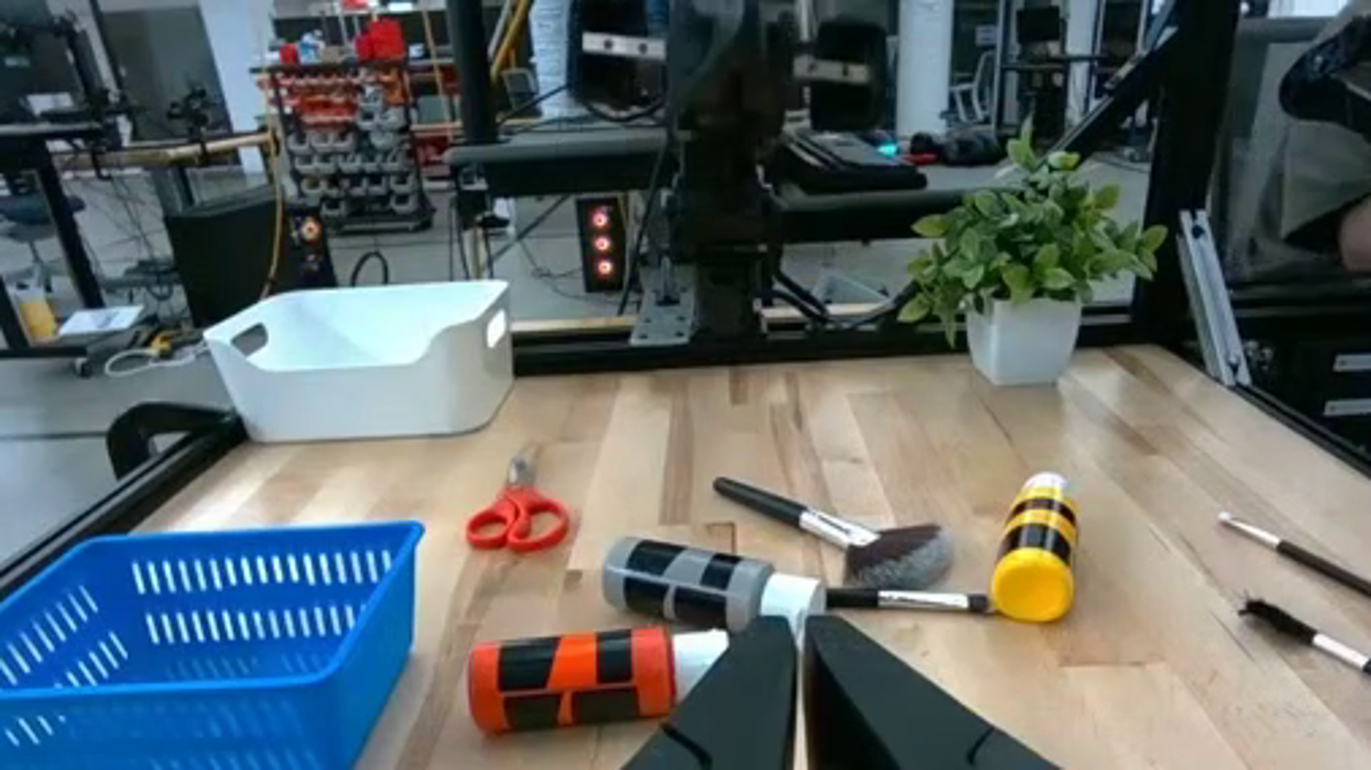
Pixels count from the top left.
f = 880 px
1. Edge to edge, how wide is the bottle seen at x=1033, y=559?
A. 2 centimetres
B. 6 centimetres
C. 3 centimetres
C.
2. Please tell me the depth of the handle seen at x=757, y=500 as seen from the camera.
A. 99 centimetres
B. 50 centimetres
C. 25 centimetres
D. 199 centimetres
B.
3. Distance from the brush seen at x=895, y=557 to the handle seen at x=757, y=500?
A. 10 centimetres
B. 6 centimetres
A.
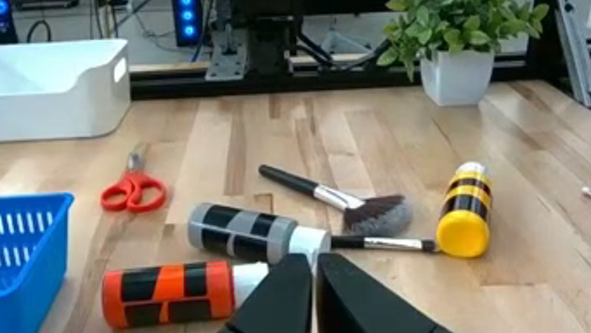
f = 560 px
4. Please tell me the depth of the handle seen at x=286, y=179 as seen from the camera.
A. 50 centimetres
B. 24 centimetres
A.
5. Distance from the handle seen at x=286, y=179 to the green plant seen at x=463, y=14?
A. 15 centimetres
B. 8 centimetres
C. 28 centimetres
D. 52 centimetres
C.
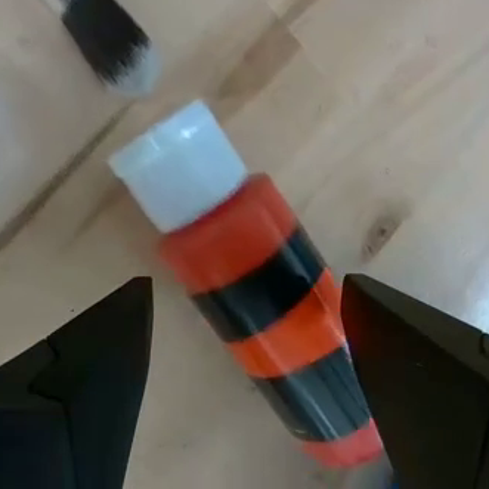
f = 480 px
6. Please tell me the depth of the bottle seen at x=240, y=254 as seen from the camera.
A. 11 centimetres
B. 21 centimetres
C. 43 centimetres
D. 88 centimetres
A.
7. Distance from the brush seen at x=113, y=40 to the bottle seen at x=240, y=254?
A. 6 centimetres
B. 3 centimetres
A.
